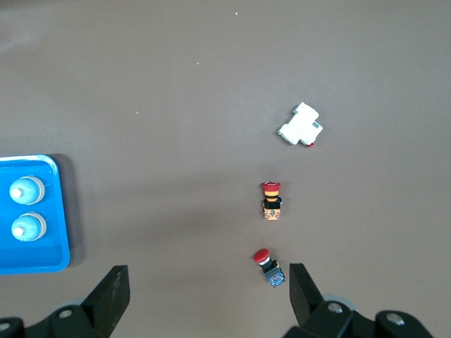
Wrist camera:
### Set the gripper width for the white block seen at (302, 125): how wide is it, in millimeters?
81 millimeters

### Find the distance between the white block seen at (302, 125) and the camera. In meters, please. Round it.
0.54 meters

